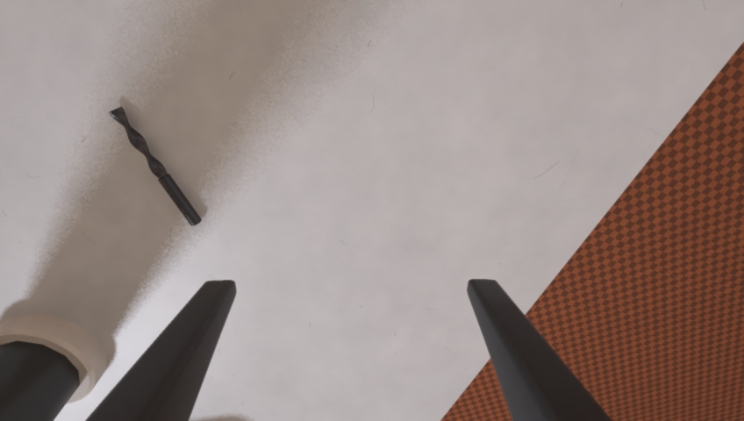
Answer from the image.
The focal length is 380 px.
(1) is the drill bit at <157, 168> left of the jaws
True or false?
Solution: true
(2) What lateral correction lines the TCP up with point <324, 416>, in cm? Tell me briefly.
Solution: 3.6 centimetres left.
(3) Sideways distance, fingertips to point <276, 10>, in cm? Tell me briefly.
Solution: Approximately 4.4 centimetres left.
(4) Tell me the along-axis distance from the gripper's tips to the drill bit at <157, 168>. Report lengths in cm. Tell me briefly.
Solution: 17.1 centimetres along the approach axis.
